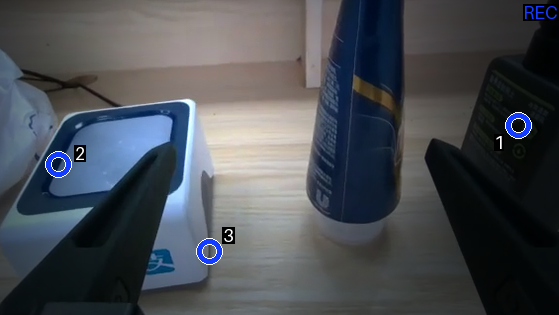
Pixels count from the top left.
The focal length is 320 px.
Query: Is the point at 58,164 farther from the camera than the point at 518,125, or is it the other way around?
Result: The point at 58,164
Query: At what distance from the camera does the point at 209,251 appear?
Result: About 21.0 centimeters
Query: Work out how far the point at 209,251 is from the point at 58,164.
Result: About 10.4 centimeters
